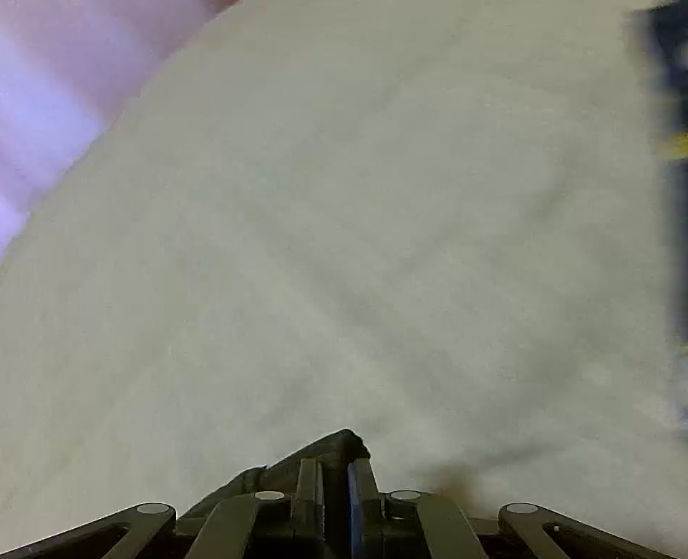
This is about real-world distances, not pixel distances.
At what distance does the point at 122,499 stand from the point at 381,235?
0.237 m

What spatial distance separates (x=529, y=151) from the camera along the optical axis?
27.9cm

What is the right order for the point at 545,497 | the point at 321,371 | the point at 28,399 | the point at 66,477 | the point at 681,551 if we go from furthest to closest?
the point at 28,399, the point at 66,477, the point at 321,371, the point at 545,497, the point at 681,551

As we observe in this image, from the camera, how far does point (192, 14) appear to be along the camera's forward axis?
1.435 metres

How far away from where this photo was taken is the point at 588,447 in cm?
17.6

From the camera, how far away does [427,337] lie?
0.817 feet

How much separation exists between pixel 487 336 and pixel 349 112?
24.7 cm

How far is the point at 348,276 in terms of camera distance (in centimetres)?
30.4

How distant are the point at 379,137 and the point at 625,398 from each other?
0.250 m

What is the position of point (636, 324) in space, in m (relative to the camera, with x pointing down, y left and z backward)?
(0.015, -0.118, -0.192)

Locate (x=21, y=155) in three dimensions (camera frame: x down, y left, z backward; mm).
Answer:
(-390, 936, -1338)

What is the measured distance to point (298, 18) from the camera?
0.640m

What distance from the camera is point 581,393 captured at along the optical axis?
7.52 inches

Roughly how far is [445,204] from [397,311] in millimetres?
69

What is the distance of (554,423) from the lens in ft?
0.625

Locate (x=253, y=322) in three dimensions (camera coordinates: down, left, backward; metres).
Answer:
(0.027, 0.057, -0.332)

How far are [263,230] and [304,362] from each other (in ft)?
0.435

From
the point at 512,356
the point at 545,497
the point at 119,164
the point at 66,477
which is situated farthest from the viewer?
the point at 119,164

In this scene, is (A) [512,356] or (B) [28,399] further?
(B) [28,399]

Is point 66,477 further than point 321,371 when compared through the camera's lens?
Yes

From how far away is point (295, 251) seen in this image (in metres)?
0.347

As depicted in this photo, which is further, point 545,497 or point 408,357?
point 408,357

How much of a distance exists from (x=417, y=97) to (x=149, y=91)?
683 millimetres
